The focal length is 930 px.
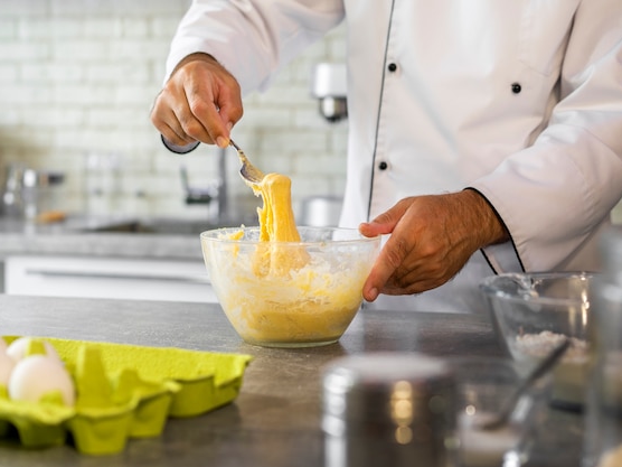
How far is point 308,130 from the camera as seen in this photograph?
3.16 m

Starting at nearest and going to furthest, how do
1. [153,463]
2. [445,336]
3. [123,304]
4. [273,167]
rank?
[153,463], [445,336], [123,304], [273,167]

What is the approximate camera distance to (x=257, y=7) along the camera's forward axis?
190 centimetres

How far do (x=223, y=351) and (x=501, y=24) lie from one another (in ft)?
2.76

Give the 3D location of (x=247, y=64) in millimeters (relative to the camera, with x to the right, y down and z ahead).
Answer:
(-124, -331, 1829)

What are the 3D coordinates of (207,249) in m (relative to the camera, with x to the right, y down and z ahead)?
(-0.14, 0.02, 1.27)

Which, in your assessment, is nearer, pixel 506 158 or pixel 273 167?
pixel 506 158

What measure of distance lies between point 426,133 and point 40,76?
2.06 m

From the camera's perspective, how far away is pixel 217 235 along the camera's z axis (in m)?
1.34

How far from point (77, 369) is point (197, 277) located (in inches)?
70.3

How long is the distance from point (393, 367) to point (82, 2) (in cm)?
291

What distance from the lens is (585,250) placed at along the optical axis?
1.66 meters

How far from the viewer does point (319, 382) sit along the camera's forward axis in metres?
1.02

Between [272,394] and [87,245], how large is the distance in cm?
182

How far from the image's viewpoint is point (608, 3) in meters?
1.59

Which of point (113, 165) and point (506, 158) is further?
point (113, 165)

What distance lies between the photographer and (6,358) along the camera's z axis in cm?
87

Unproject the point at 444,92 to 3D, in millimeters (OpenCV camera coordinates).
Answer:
(245, -258, 1704)

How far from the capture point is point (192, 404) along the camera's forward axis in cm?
89

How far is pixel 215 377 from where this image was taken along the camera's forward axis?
930mm

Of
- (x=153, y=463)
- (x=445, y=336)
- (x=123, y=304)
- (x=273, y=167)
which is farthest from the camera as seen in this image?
(x=273, y=167)

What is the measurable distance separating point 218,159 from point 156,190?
29cm
